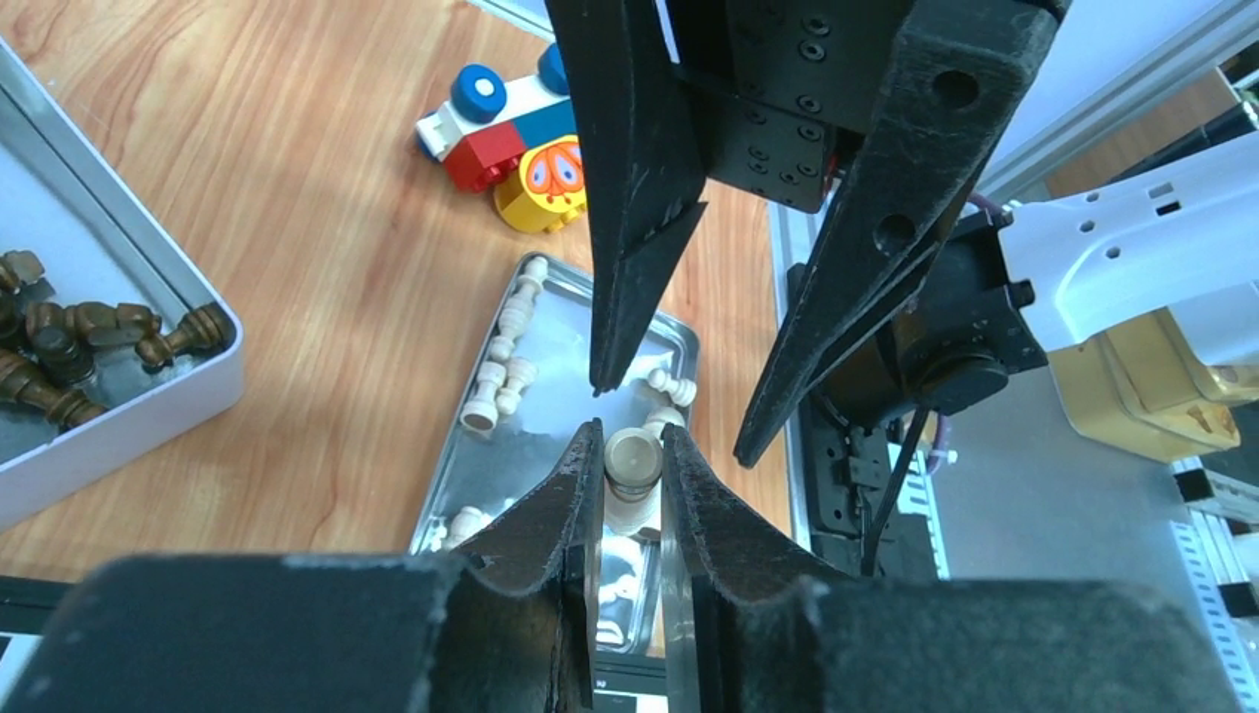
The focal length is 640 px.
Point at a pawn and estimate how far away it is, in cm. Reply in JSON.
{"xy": [521, 372], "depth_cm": 31.9}
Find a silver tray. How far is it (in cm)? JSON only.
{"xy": [492, 464], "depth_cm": 30.7}
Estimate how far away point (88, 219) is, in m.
0.27
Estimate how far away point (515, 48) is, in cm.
44.0
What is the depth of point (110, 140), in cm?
28.5
